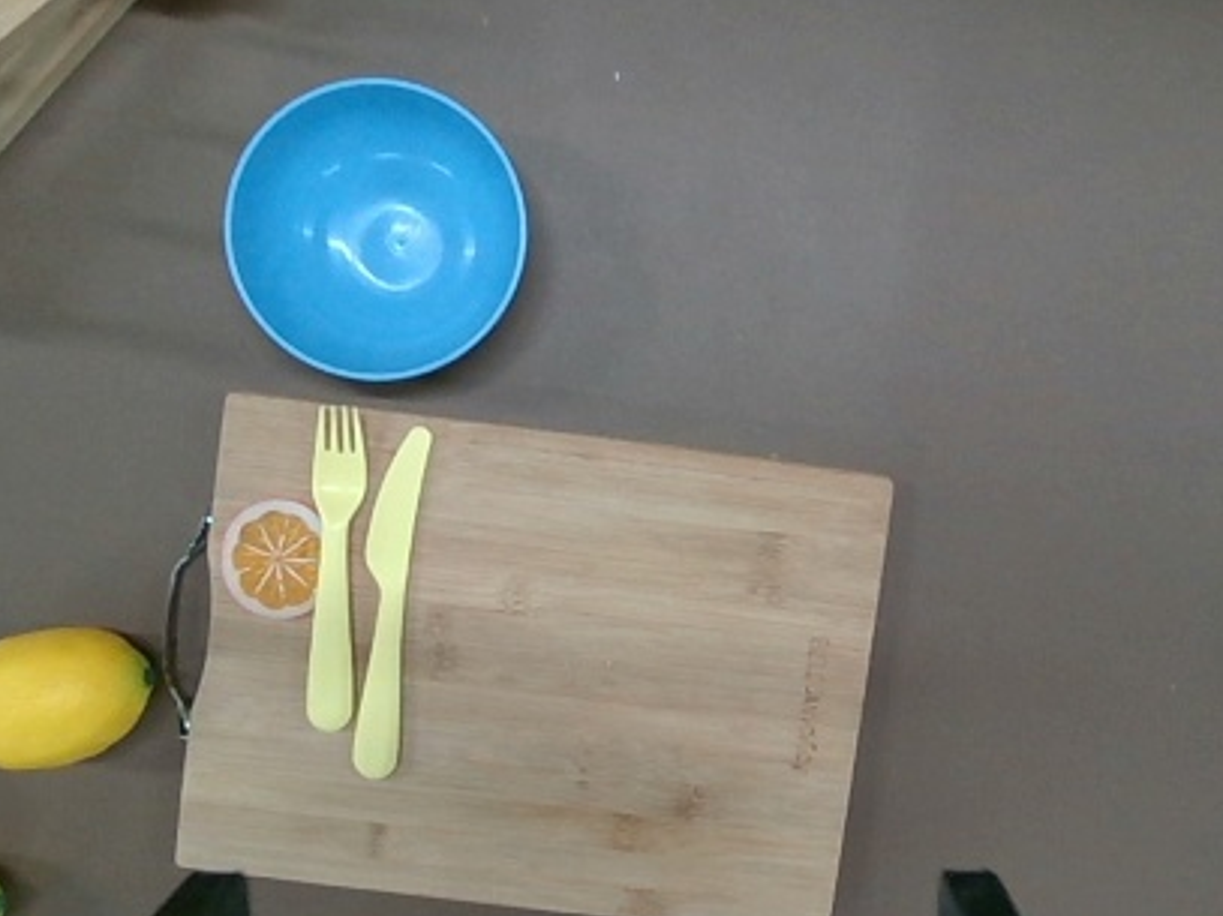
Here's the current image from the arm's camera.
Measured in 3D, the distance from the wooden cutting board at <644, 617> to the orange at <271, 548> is 7.3 inches.
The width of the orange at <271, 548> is 1.8 inches.
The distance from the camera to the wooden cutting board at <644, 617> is 22.7 inches.
